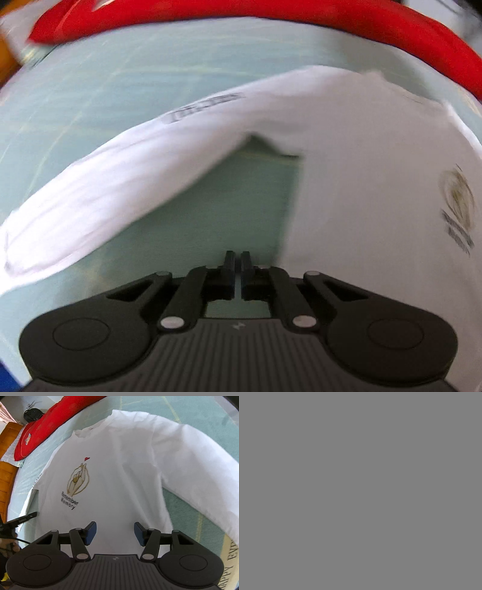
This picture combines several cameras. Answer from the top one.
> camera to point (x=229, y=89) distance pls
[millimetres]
That's 244 mm.
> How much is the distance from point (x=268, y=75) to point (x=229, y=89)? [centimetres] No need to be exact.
6 cm
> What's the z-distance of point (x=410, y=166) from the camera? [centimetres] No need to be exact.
Looks like 20 cm.
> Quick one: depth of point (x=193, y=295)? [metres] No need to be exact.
Approximately 0.08 m.
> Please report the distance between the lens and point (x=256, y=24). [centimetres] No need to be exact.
Depth: 36 cm.
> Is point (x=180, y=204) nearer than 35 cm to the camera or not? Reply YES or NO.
YES
